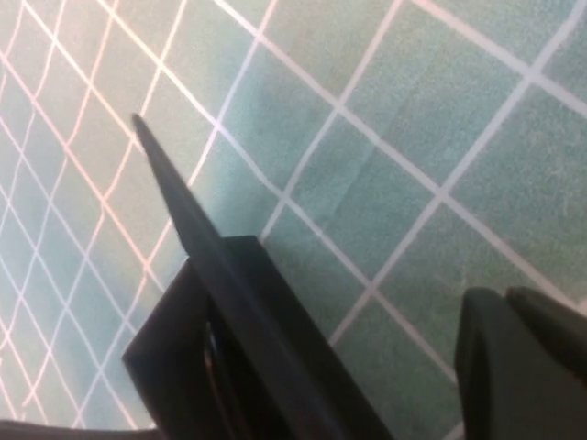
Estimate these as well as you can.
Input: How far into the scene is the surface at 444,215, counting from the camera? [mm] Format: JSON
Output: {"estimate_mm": 168}
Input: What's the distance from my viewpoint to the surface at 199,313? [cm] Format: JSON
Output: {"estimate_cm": 20.6}
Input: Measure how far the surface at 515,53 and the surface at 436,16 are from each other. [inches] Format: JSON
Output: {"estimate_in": 1.1}
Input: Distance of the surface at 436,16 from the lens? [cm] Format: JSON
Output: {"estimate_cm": 16.7}
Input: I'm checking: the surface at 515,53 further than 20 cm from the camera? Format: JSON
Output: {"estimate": false}
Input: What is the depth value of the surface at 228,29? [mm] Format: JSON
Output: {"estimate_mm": 222}
